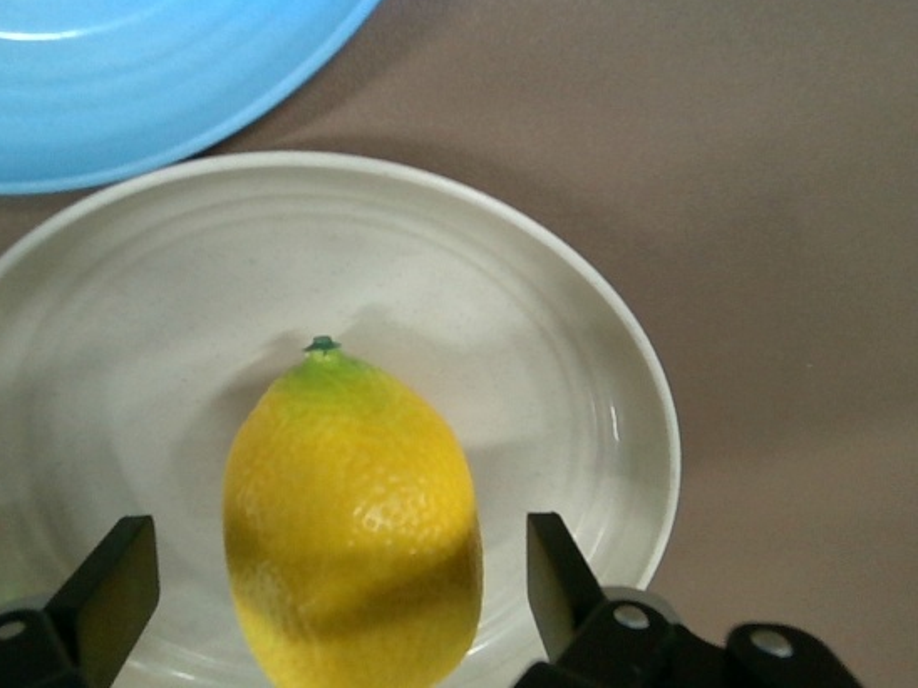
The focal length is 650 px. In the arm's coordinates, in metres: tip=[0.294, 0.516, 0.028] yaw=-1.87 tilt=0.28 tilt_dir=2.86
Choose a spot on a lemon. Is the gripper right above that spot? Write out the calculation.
Lemon: pixel (350, 531)
Going straight down, the gripper lands at: (343, 524)
Error right in the image: about 0.004 m
Error up in the image: about 0.025 m
Image right, in the arm's axes = (cos(yaw), sin(yaw)) = (cos(-1.87), sin(-1.87)) = (-0.295, -0.956)
Image up, in the arm's axes = (-sin(yaw), cos(yaw)) = (0.956, -0.295)
Move = error right * image right + error up * image up = 0.004 * (-0.295, -0.956) + 0.025 * (0.956, -0.295) = (0.023, -0.011) m
Goal = tip + move = (0.294, 0.516) + (0.023, -0.011) = (0.317, 0.505) m
Length of the move = sqrt(0.023^2 + (-0.011)^2) = 0.025 m
Lined up (within 0.02 m)? 0.025 >= 0.02, so no
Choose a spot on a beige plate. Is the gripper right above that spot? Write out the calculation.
Beige plate: pixel (64, 337)
Going straight down, the gripper lands at: (343, 524)
Error right in the image: about -0.068 m
Error up in the image: about 0.046 m
Image right, in the arm's axes = (cos(yaw), sin(yaw)) = (cos(-1.87), sin(-1.87)) = (-0.295, -0.956)
Image up, in the arm's axes = (-sin(yaw), cos(yaw)) = (0.956, -0.295)
Move = error right * image right + error up * image up = -0.068 * (-0.295, -0.956) + 0.046 * (0.956, -0.295) = (0.064, 0.051) m
Goal = tip + move = (0.294, 0.516) + (0.064, 0.051) = (0.358, 0.567) m
Length of the move = sqrt(0.064^2 + 0.051^2) = 0.082 m
Lined up (within 0.02 m)? 0.082 >= 0.02, so no
